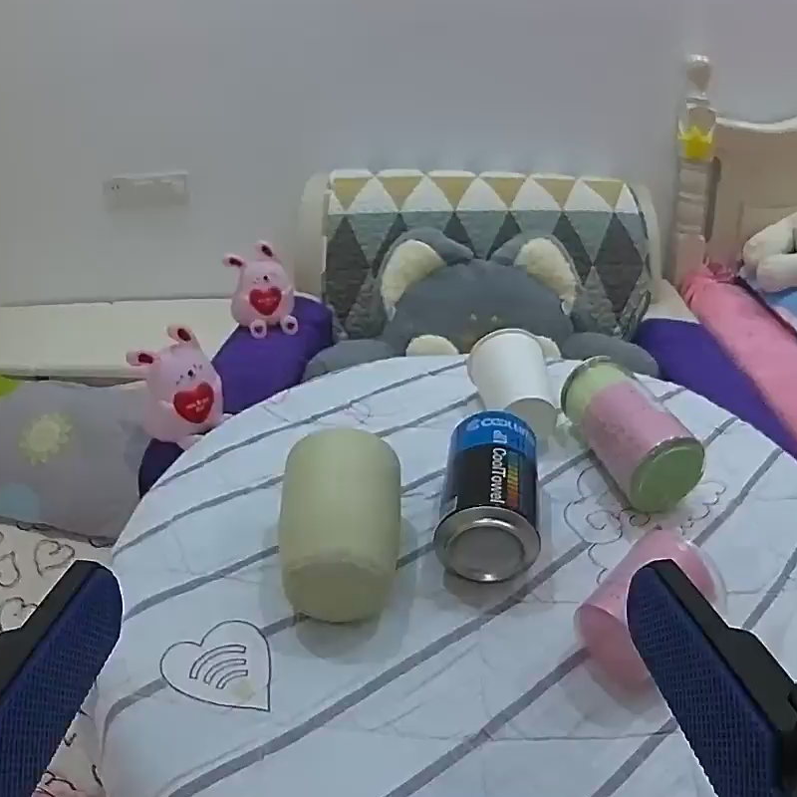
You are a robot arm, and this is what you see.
**Scanning the photo from right to left, which object comes up first: the pink-green can at (646, 449) or the white paper cup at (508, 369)?**
the pink-green can

**To shift a zoomed-in viewing window from the white paper cup over to the pink-green can at (646, 449), would the window move left or right?**
right

**If y grows downward from the top of the photo, does the blue-black can at (485, 540) have a smaller y than the white paper cup?**
no

